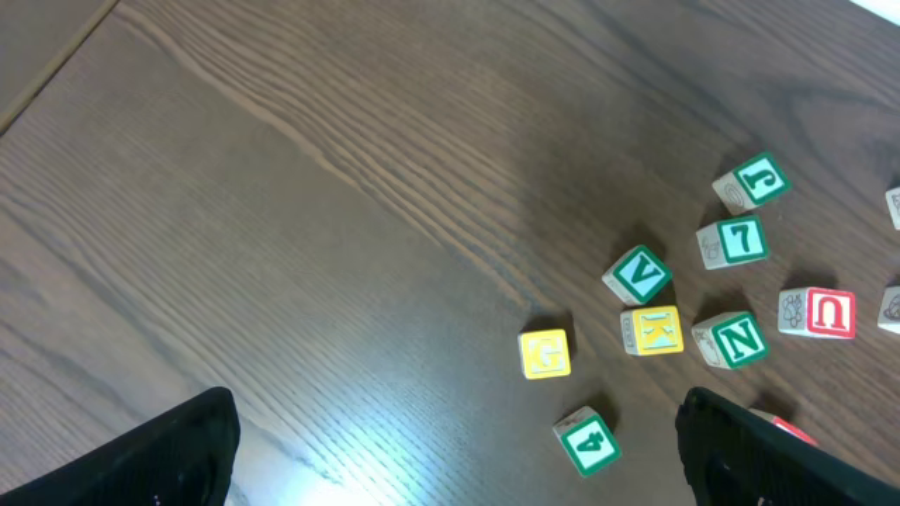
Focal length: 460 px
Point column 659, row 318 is 3.0 cm above the work surface.
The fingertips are 24.7 cm off the work surface.
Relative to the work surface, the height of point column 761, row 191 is 3.1 cm.
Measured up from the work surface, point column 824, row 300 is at 3.0 cm.
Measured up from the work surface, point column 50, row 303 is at 0.0 cm.
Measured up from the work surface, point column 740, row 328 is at 3.1 cm.
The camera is 34.6 cm above the work surface.
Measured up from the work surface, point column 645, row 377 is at 0.0 cm.
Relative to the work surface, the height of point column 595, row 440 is 3.0 cm.
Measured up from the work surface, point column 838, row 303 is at 3.0 cm.
